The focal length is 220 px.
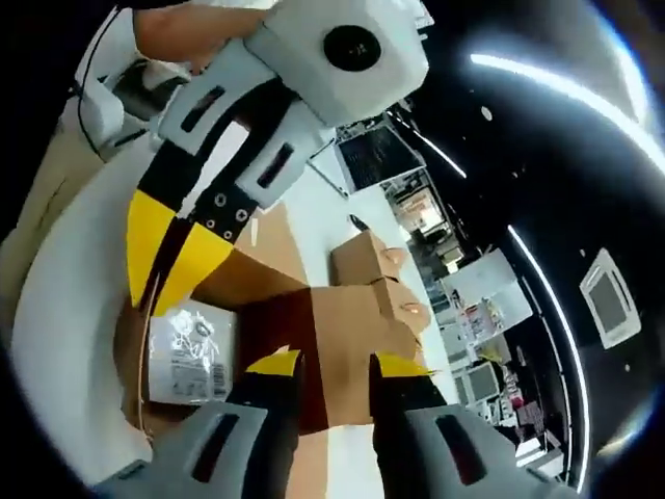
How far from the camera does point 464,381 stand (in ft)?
5.972

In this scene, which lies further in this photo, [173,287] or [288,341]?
[288,341]

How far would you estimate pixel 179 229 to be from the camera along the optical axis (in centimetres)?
7.1

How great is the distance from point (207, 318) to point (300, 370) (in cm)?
9.3

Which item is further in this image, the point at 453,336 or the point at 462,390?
the point at 453,336

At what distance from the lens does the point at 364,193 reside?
3.013 ft

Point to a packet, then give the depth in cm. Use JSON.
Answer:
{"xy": [187, 353], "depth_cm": 11.3}

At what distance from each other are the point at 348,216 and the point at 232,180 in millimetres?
514

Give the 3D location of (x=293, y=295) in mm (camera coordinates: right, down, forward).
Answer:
(-31, 32, 153)

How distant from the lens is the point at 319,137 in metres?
0.106

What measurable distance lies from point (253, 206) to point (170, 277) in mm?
47

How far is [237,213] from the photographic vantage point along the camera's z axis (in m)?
0.085

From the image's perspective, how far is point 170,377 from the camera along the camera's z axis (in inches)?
3.67

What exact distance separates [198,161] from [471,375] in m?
2.726

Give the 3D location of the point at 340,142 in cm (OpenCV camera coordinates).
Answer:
(1.7, -45.5, 83.8)

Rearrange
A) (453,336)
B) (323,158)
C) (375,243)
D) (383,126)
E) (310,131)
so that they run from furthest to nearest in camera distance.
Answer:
(453,336) → (383,126) → (323,158) → (375,243) → (310,131)

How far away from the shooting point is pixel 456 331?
261.0 cm

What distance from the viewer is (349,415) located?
0.355 feet
